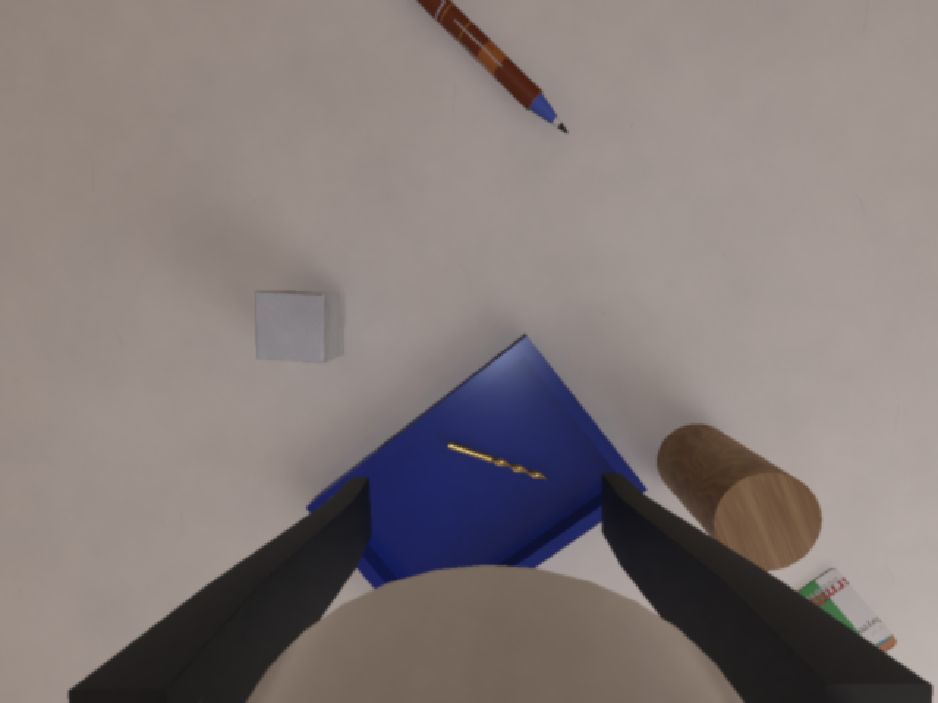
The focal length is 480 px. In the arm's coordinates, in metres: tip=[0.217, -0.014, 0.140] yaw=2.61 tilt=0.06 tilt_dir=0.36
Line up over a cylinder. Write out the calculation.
Cylinder: pixel (740, 497)
Where the gripper would land: (489, 434)
Error right in the image ≈ 0.093 m
Error up in the image ≈ -0.007 m
Image right, in the arm's axes = (cos(yaw), sin(yaw)) = (cos(2.61), sin(2.61)) = (-0.862, 0.507)
Image up, in the arm's axes = (-sin(yaw), cos(yaw)) = (-0.507, -0.862)
Move = error right · image right + error up · image up = 0.093 · (-0.862, 0.507) + (-0.007) · (-0.507, -0.862) = (-0.077, 0.053) m
Goal = tip + move = (0.217, -0.014) + (-0.077, 0.053) = (0.140, 0.039) m
Distance to move = √((-0.077)² + 0.053²) = 0.093 m
Lined up before moving (within 0.02 m)? 0.093 ≥ 0.02, so no
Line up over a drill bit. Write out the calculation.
Drill bit: pixel (494, 460)
Where the gripper would land: (489, 434)
Error right in the image ≈ 0.002 m
Error up in the image ≈ -0.013 m
Image right, in the arm's axes = (cos(yaw), sin(yaw)) = (cos(2.61), sin(2.61)) = (-0.862, 0.507)
Image up, in the arm's axes = (-sin(yaw), cos(yaw)) = (-0.507, -0.862)
Move = error right · image right + error up · image up = 0.002 · (-0.862, 0.507) + (-0.013) · (-0.507, -0.862) = (0.005, 0.012) m
Goal = tip + move = (0.217, -0.014) + (0.005, 0.012) = (0.222, -0.002) m
Distance to move = √(0.005² + 0.012²) = 0.013 m
Lined up before moving (within 0.02 m)? 0.013 < 0.02, so yes
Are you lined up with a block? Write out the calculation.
Block: pixel (299, 325)
Where the gripper would land: (489, 434)
Error right in the image ≈ -0.082 m
Error up in the image ≈ 0.059 m
Image right, in the arm's axes = (cos(yaw), sin(yaw)) = (cos(2.61), sin(2.61)) = (-0.862, 0.507)
Image up, in the arm's axes = (-sin(yaw), cos(yaw)) = (-0.507, -0.862)
Move = error right · image right + error up · image up = -0.082 · (-0.862, 0.507) + 0.059 · (-0.507, -0.862) = (0.041, -0.092) m
Goal = tip + move = (0.217, -0.014) + (0.041, -0.092) = (0.258, -0.106) m
Distance to move = √(0.041² + (-0.092)²) = 0.101 m
Lined up (within 0.02 m)? 0.101 ≥ 0.02, so no
